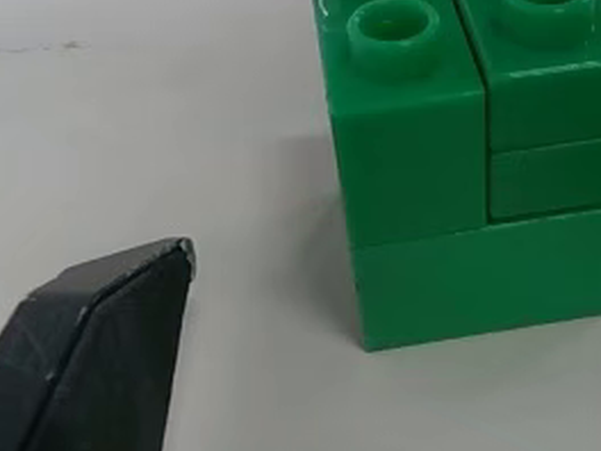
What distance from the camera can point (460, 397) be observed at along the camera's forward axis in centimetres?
10.1

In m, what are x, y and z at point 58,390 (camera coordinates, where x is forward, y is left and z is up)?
(0.070, 0.018, -0.012)

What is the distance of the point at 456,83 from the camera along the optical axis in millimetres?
87

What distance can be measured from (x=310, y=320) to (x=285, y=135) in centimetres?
3.7

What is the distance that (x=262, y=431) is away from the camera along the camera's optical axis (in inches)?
3.99

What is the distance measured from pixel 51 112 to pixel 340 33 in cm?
7.1

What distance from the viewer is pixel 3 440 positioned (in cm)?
6.5

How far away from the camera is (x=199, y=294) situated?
4.62 inches

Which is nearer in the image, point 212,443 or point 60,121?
point 212,443

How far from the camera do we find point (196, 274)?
0.120m

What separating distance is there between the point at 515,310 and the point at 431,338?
0.035ft

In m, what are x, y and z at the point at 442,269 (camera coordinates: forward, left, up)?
(0.100, -0.016, -0.005)

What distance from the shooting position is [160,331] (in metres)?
0.100

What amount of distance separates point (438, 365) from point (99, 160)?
0.208 feet

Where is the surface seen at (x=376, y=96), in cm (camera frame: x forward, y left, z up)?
(8.7, -0.8, 1.3)

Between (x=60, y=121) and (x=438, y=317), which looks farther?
(x=60, y=121)

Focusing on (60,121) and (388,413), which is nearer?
(388,413)

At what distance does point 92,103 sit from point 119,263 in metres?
0.056

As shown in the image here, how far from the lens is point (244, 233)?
0.410 feet

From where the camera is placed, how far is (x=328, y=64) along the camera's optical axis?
3.63 inches
